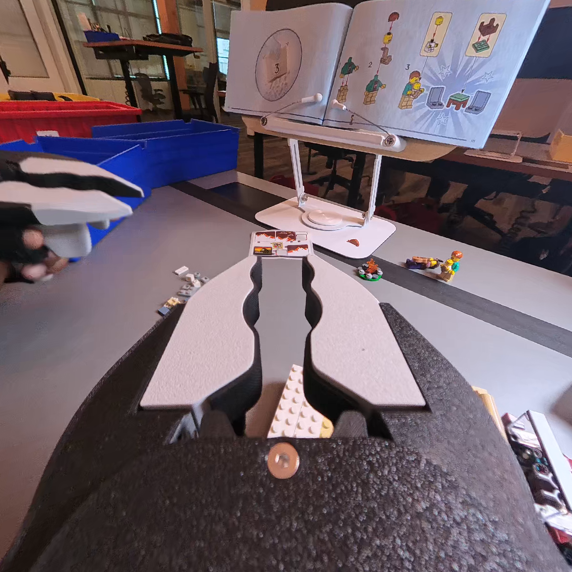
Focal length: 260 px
What's farther from the viewpoint: the point at (269,232) or the point at (29,327)?
Answer:
Farther: the point at (269,232)
Camera distance of the point at (139,384) in centimeters? A rough figure will do.
Answer:
Roughly 7 centimetres.
Using depth, how far is the point at (29,327) from the point at (553,56) in centimeters? A rough figure will do.
Answer:
Around 172 centimetres, point to point.
Estimate the camera's range to the point at (373,389). [centimeters] A rough figure will do.
Answer:
Roughly 7 centimetres from the viewpoint.
Distance from camera to the point at (408,116): does it exceed 20 centimetres?
Answer:
Yes
From the viewpoint of this shot, is the point at (553,56) under 210 centimetres away?
Answer:
Yes
